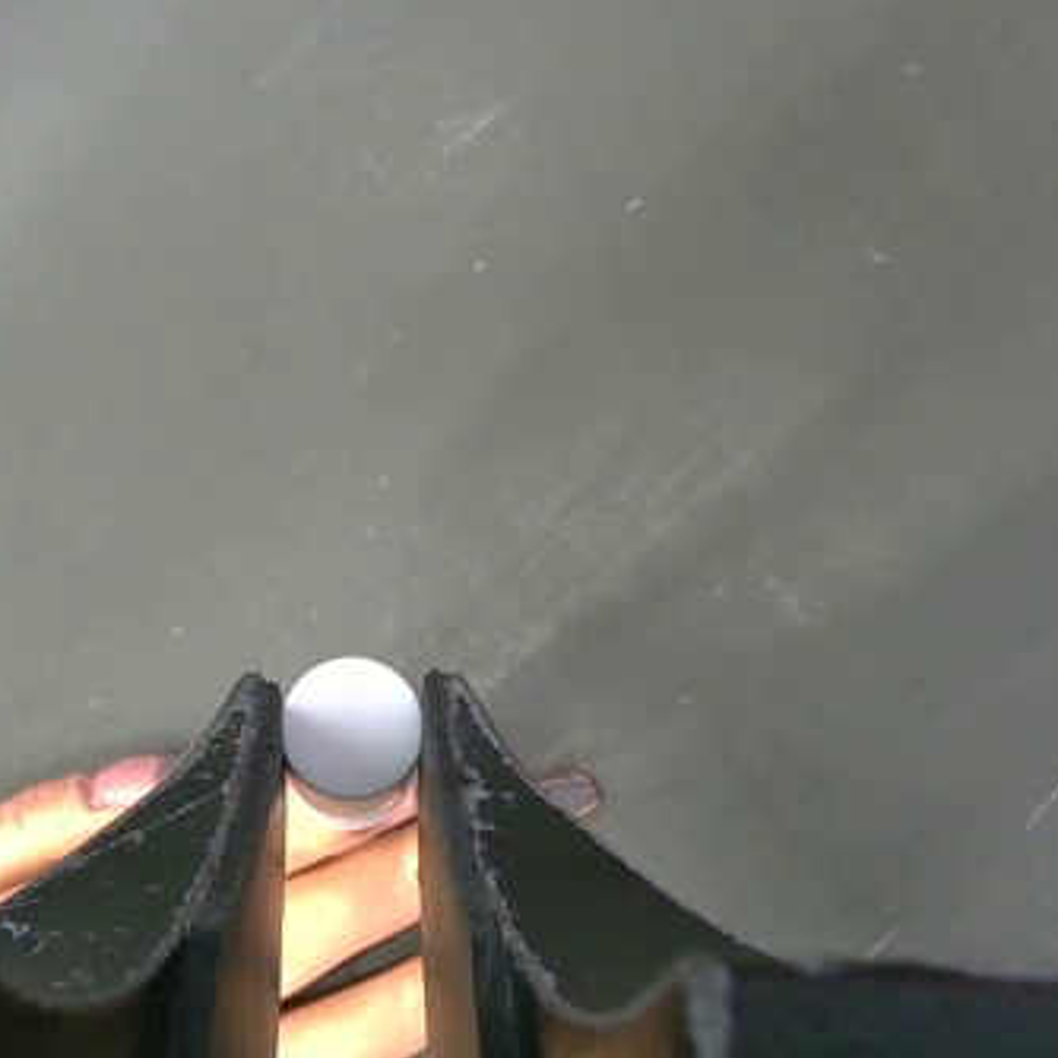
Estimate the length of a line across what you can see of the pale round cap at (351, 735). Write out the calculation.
Real span ≈ 1.6 cm
Edges: (351, 657), (351, 803)
Apparent span = 803 − 657 = 146 px
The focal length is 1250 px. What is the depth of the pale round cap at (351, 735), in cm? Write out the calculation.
Distance = focal length × real span ÷ apparent span = 1250 × 1.6 ÷ 146 = 13.7 cm
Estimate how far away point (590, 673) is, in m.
0.204
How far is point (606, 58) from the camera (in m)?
0.205
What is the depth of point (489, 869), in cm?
8.9
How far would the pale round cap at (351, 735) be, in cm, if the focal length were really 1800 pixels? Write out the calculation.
Distance = focal length × real span ÷ apparent span = 1800 × 1.6 ÷ 146 = 19.7 cm
